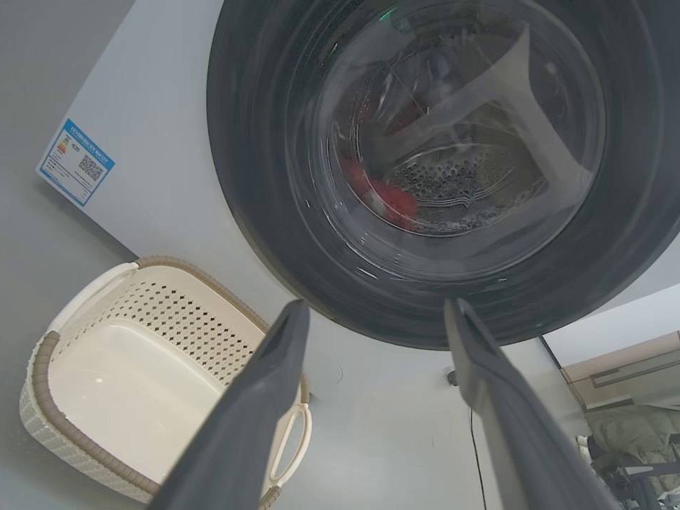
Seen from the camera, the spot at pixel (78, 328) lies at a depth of 0.36 meters.
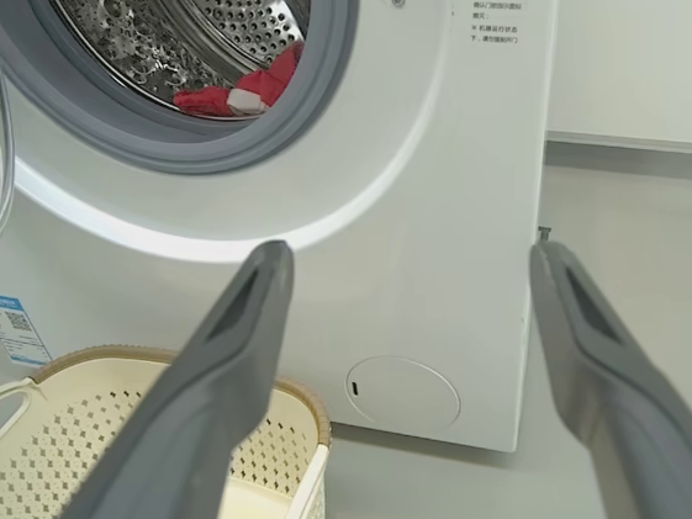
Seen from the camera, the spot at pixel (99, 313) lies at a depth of 0.61 meters.
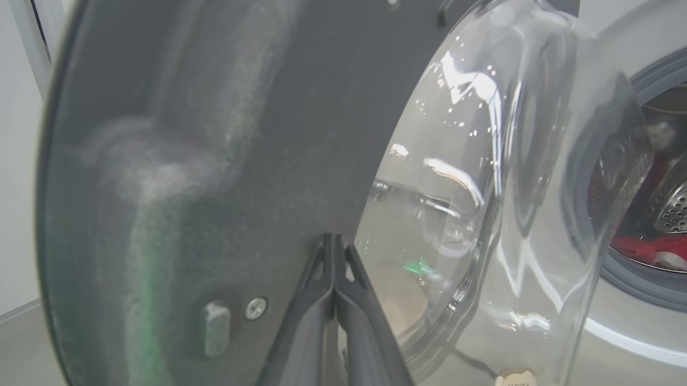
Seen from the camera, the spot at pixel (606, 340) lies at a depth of 0.41 meters.
